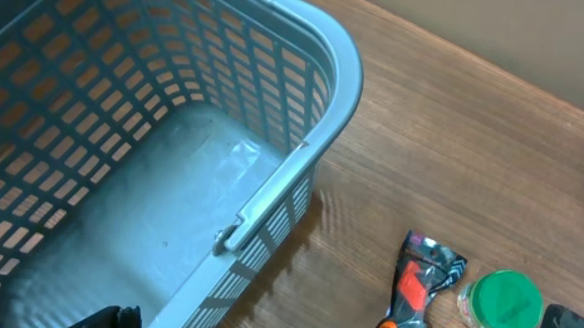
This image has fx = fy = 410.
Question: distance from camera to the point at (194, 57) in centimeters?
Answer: Close to 50.3 cm.

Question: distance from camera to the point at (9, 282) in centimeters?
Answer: Close to 51.5 cm.

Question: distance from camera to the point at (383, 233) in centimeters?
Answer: Close to 51.8 cm.

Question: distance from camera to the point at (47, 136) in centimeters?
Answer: Close to 47.5 cm.

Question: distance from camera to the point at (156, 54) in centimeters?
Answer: Close to 50.9 cm.

